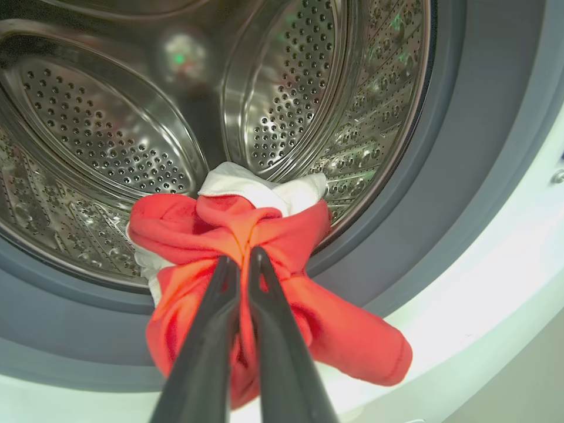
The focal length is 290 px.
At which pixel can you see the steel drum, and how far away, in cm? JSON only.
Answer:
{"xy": [124, 111], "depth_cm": 40.9}

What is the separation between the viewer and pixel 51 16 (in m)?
0.326

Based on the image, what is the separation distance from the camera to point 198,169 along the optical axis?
0.486m

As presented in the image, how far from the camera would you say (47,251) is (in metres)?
0.199

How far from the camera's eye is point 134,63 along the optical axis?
0.380 meters

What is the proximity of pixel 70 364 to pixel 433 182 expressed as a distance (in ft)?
0.800

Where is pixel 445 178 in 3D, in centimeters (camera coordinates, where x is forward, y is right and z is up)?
(17.7, 9.4, 1.9)

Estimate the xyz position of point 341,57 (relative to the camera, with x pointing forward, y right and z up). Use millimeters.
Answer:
(441, 87, 225)

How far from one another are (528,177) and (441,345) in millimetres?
142

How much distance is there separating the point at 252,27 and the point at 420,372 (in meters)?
0.440

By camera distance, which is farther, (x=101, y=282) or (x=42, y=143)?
(x=42, y=143)

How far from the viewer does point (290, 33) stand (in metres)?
0.413

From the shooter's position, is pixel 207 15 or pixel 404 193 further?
pixel 207 15

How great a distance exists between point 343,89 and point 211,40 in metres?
0.204

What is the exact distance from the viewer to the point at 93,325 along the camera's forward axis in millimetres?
177

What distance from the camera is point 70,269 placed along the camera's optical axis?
20.4cm

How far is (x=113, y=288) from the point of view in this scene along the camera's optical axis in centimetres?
21.7

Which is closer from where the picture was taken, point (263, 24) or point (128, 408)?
point (128, 408)
